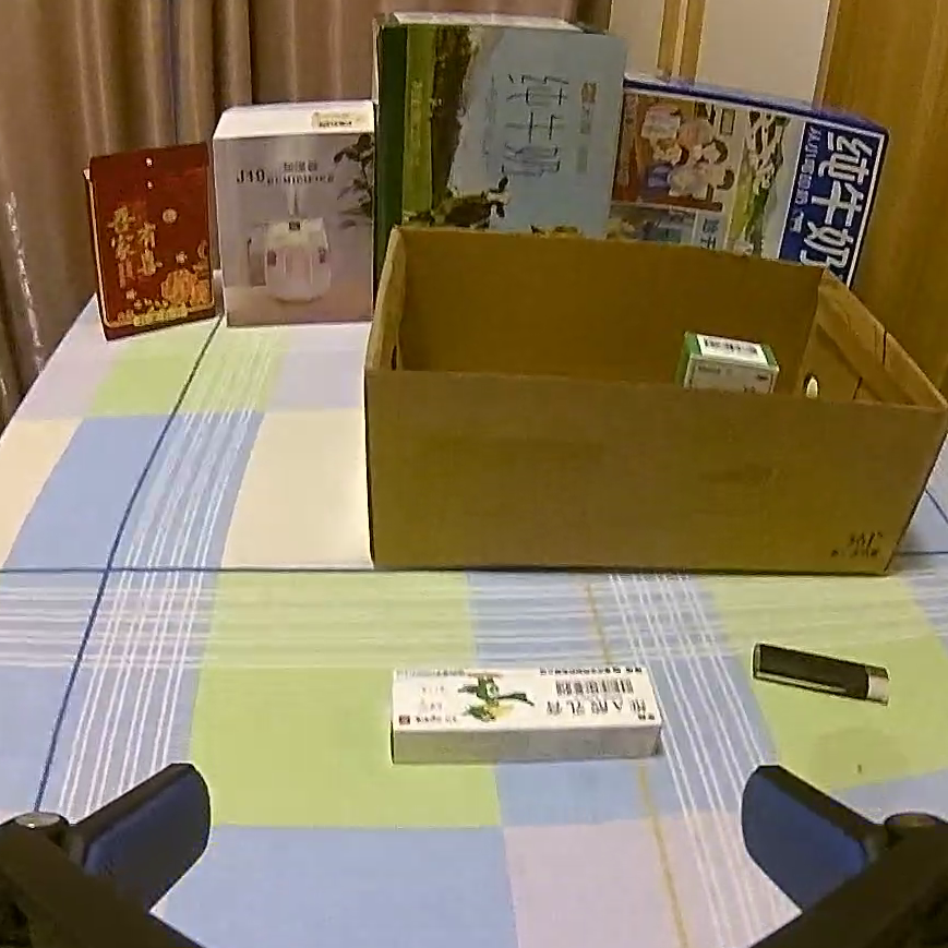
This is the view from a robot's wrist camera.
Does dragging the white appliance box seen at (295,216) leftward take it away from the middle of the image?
Yes
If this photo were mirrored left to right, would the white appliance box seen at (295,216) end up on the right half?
Yes
